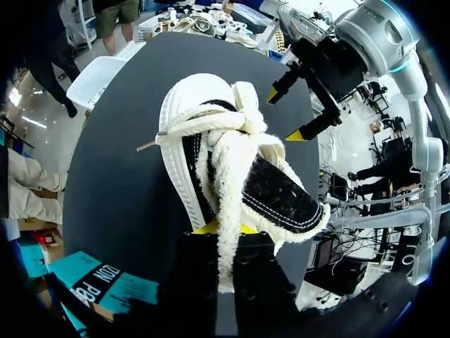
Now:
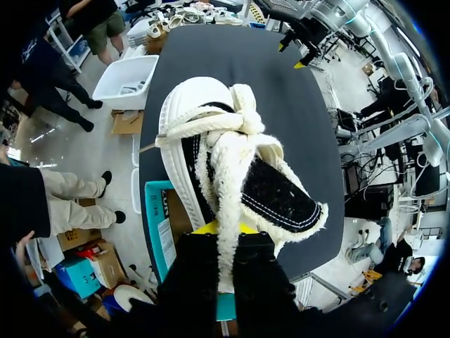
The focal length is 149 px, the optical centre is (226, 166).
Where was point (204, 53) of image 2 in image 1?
[167, 79]
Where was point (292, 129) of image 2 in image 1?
hidden
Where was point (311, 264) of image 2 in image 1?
out of view
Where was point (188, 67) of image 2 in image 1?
[137, 97]
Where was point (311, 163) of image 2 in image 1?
hidden
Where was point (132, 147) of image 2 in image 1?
hidden
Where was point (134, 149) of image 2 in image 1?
hidden
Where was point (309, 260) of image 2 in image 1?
out of view
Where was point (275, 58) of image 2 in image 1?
[269, 107]
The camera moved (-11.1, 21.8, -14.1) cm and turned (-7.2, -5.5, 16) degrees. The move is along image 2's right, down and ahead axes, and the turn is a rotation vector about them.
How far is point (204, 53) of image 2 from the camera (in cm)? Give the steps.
Match in image 1: (167, 79)
Lens distortion: too large to triangulate
Depth ≈ 47.2 cm
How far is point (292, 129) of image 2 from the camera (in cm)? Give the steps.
Match in image 1: hidden, so can't triangulate
Depth ≈ 45.5 cm
